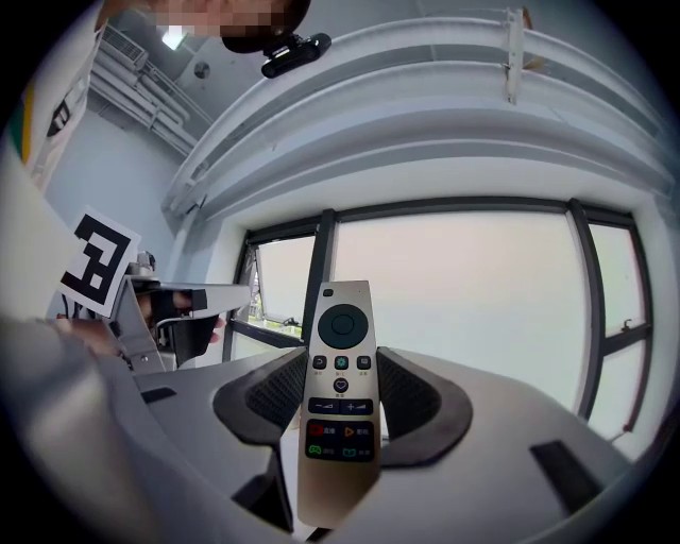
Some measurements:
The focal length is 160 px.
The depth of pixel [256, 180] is 109 cm.
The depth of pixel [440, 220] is 82 cm.
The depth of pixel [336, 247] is 102 cm.
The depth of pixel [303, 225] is 115 cm.
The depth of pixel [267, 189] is 104 cm.
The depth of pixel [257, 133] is 66 cm.
